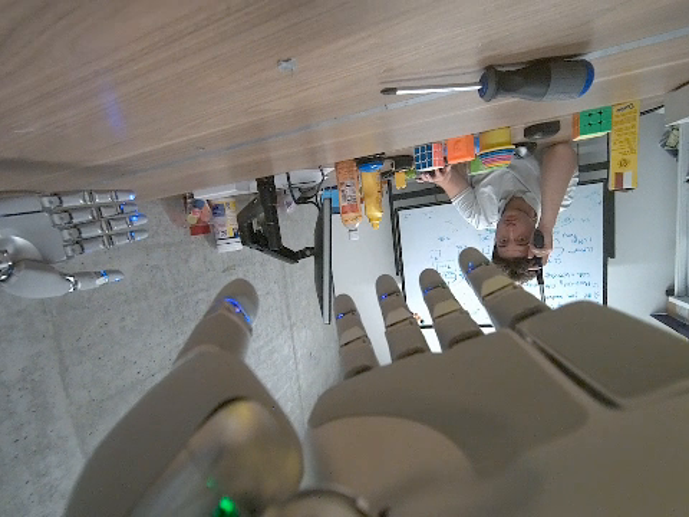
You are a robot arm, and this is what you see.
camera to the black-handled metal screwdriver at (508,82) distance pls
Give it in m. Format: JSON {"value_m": 0.320}
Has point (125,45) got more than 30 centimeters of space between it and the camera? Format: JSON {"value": false}
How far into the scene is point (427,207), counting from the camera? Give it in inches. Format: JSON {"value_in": 82.2}
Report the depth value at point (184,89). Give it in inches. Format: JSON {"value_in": 11.2}
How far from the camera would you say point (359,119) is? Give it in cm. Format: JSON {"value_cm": 43.7}
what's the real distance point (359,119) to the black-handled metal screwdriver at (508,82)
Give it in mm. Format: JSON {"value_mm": 184}
